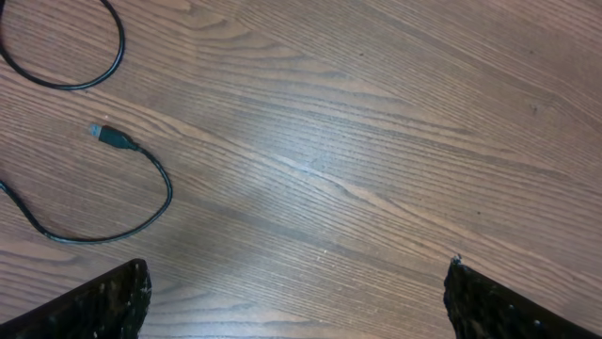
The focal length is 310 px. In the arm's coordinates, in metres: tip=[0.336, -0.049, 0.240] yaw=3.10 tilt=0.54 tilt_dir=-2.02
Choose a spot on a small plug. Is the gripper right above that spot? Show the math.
Small plug: pixel (109, 136)
Spot straight below the gripper: (248, 207)
Gap right in the picture ~ -0.137 m
Gap up in the picture ~ 0.071 m
Picture right, in the arm's axes = (cos(yaw), sin(yaw)) = (cos(3.10), sin(3.10)) = (-0.999, 0.042)
Picture up, in the arm's axes = (-sin(yaw), cos(yaw)) = (-0.042, -0.999)
Move = gap right * picture right + gap up * picture up = -0.137 * (-0.999, 0.042) + 0.071 * (-0.042, -0.999) = (0.134, -0.077) m
Target = tip + move = (0.336, -0.049) + (0.134, -0.077) = (0.470, -0.126) m
Length of the move = sqrt(0.134**2 + (-0.077)**2) = 0.155 m
Lined up (within 0.02 m)? 0.155 >= 0.02, so no
